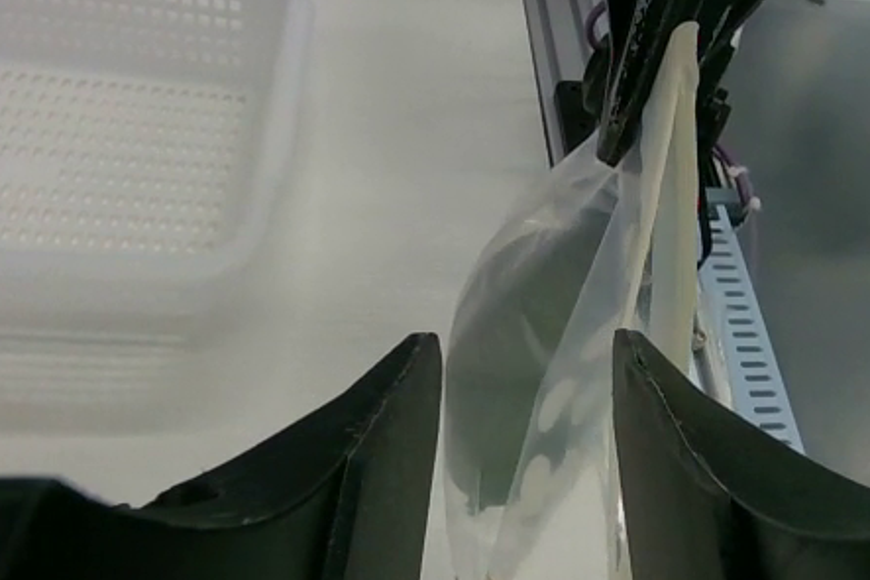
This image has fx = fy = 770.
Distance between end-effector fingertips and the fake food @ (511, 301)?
6.0 centimetres
